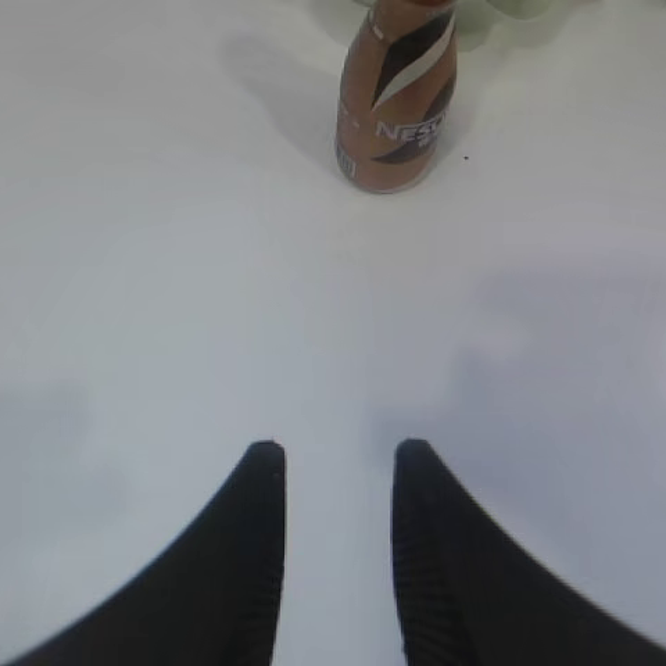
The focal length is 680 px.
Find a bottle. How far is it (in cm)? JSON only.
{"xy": [397, 111], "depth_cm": 33.4}
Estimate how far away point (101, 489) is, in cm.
33.1
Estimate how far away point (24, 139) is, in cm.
40.6
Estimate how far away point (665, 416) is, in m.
0.360
